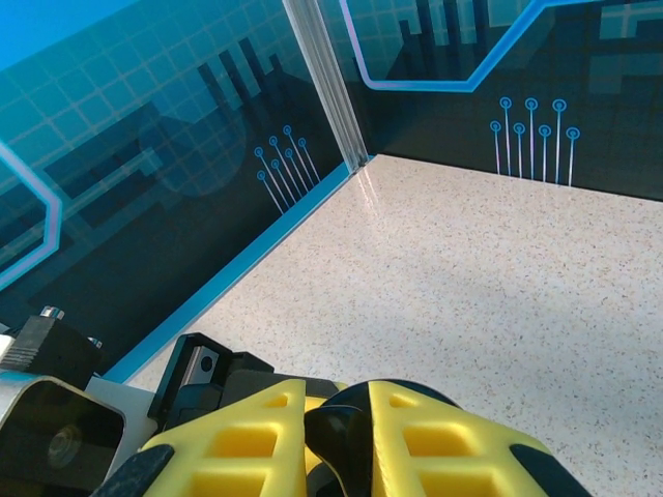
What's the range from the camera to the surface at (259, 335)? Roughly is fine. ~591 mm
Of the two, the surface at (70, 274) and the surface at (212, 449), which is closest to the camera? The surface at (212, 449)
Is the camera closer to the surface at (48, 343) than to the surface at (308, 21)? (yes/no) Yes
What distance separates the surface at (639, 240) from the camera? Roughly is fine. ~486 mm
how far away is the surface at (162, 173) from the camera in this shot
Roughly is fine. ~642 mm
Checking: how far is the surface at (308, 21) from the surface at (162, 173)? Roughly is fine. ~368 mm
